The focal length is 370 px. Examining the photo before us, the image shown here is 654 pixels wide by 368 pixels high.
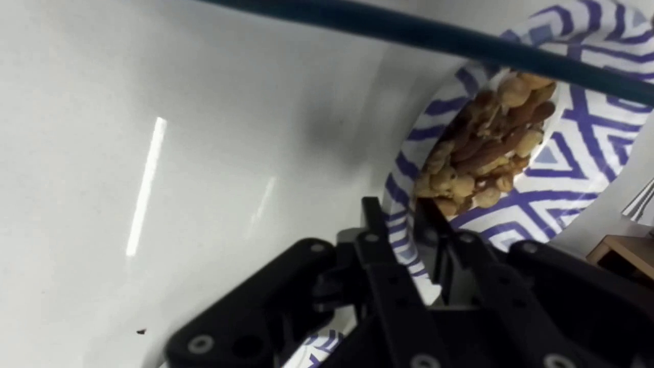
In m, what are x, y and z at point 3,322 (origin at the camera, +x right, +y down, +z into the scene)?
(-0.138, 0.058, 0.159)

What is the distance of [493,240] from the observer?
20.3 cm

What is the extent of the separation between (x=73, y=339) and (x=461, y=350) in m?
0.183

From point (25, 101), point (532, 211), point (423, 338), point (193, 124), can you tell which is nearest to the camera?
point (423, 338)

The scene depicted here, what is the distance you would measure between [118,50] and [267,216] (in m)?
0.094

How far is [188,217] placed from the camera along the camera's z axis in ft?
0.535

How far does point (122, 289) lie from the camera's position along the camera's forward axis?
17.2 centimetres

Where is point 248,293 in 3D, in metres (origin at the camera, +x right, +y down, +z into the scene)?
(-0.021, 0.028, 0.099)

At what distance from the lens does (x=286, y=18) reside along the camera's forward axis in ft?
0.372

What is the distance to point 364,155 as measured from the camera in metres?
0.183

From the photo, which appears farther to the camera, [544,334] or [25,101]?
[25,101]

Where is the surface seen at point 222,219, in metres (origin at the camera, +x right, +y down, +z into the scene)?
(-0.049, 0.015, 0.171)

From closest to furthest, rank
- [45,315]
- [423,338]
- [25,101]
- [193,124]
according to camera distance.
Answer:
[423,338] → [25,101] → [193,124] → [45,315]

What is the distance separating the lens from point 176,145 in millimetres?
141

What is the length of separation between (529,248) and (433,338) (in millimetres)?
63

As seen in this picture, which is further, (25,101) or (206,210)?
(206,210)

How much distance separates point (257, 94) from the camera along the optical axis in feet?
0.466

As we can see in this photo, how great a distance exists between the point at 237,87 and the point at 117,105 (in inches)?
1.57

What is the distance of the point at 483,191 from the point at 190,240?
0.468 ft

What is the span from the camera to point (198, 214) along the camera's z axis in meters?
0.164

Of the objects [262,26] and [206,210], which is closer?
[262,26]

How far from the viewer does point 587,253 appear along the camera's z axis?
37.8 cm

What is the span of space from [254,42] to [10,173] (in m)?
0.092
